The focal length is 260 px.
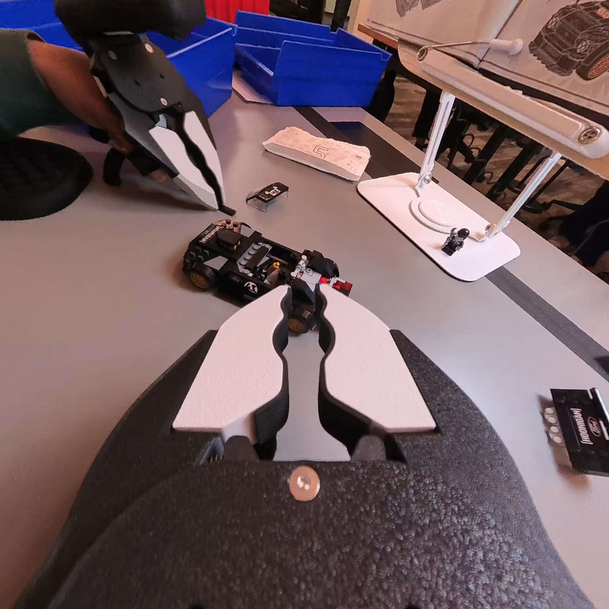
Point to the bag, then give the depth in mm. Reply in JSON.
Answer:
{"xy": [316, 154], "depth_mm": 438}

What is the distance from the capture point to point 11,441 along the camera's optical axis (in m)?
0.15

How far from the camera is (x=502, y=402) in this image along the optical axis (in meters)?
0.23

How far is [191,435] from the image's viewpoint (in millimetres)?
62

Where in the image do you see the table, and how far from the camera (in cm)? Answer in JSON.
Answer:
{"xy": [82, 296], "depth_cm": 21.3}

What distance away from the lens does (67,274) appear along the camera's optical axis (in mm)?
222

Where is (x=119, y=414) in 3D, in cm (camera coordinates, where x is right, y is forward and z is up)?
(-12.3, 17.0, -7.3)

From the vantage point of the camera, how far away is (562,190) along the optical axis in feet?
8.31

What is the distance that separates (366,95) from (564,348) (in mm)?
670

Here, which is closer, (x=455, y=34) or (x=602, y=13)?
(x=602, y=13)

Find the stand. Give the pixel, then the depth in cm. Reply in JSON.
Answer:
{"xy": [438, 224], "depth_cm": 36.8}

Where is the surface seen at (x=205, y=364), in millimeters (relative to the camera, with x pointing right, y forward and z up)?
(-31, 81, -19)

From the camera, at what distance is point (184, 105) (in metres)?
0.26

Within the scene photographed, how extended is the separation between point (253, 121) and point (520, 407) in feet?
1.89

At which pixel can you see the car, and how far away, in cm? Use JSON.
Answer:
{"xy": [250, 260], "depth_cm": 23.3}

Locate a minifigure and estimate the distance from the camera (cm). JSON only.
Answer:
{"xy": [456, 240], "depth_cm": 32.4}

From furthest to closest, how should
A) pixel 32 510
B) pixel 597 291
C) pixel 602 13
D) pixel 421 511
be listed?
pixel 597 291, pixel 602 13, pixel 32 510, pixel 421 511

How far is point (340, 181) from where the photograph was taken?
40.8 centimetres

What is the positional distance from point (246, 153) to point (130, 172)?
0.17 metres

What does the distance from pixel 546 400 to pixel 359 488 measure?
292 millimetres

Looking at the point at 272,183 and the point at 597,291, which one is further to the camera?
the point at 597,291

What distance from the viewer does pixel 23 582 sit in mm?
123
